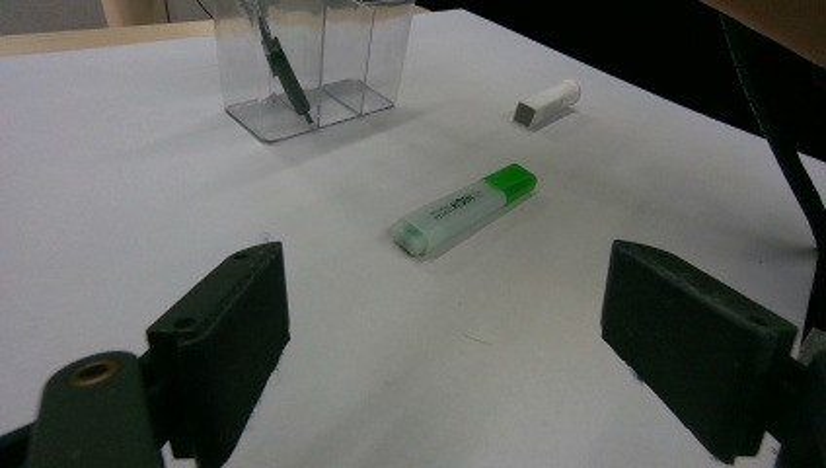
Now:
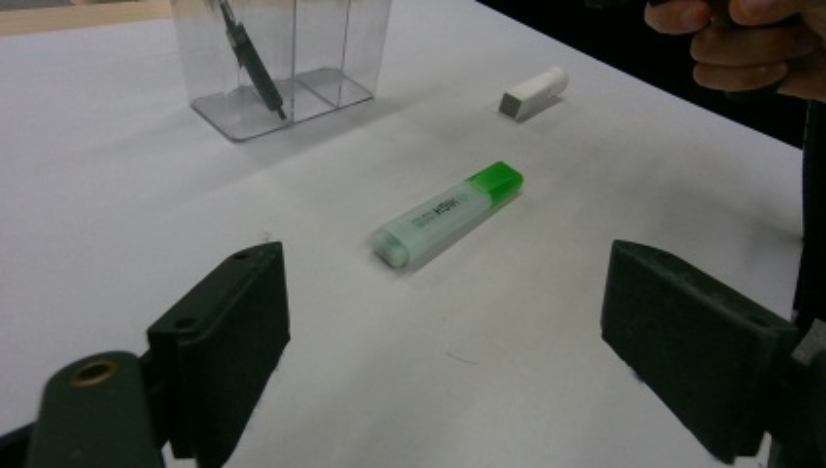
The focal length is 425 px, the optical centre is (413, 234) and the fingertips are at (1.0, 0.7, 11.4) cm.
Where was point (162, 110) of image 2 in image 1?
[199, 114]
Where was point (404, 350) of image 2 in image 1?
[422, 329]
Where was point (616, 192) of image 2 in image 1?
[627, 195]
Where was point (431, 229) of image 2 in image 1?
[449, 221]
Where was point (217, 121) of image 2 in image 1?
[249, 125]
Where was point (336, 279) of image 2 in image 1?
[357, 265]
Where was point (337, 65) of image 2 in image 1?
[361, 77]
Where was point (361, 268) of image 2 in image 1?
[382, 255]
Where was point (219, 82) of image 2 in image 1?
[253, 90]
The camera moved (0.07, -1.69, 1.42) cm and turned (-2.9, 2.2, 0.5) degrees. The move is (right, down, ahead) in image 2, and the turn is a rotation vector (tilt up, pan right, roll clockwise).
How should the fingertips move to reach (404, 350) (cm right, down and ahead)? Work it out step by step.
Match in image 1: (422, 329)
Lens distortion: small
Corrected for the turn = (422, 329) rotated by (2.9, -2.2, -0.5) degrees = (406, 307)
Disparity in y = 307 − 350 = -43 px
Pixels from centre = 307 − 234 = 73 px
Depth = (focal length × move down − pixels from centre × move ahead) ÷ disparity = (425 × (-1.69) − 73 × 1.42) ÷ (-43) = (-718.25 − 103.66) ÷ (-43) = -821.91 ÷ (-43) = 19.1 cm
Right of the camera = (x − centre x) × depth ÷ focal length = (404 − 413) × 19.1 ÷ 425 = -0.4 cm
Down from the camera = (y − centre y) × depth ÷ focal length = (350 − 234) × 19.1 ÷ 425 = 5.2 cm
From the fingertips = (right, down, depth) − fingertips = (-0.4, 5.2, 19.1) − (1.0, 0.7, 11.4) = (-1.4, 4.5, 7.7) cm
Between the fingers? no
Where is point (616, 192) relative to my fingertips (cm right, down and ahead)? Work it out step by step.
Match in image 1: (627, 195)
Lens distortion: small
Corrected for the turn = (627, 195) rotated by (2.9, -2.2, -0.5) degrees = (608, 172)
Disparity in y = 172 − 192 = -20 px
Pixels from centre = 172 − 234 = -62 px
Depth = (focal length × move down − pixels from centre × move ahead) ÷ disparity = (425 × (-1.69) − (-62) × 1.42) ÷ (-20) = (-718.25 − (-88.04)) ÷ (-20) = -630.21 ÷ (-20) = 31.5 cm
Right of the camera ≈ 15.2 cm
Down from the camera ≈ -3.2 cm
From the fingertips = (right, down, depth) − fingertips = (15.2, -3.2, 31.5) − (1.0, 0.7, 11.4) = (14.2, -3.9, 20.1) cm
Between the fingers? no
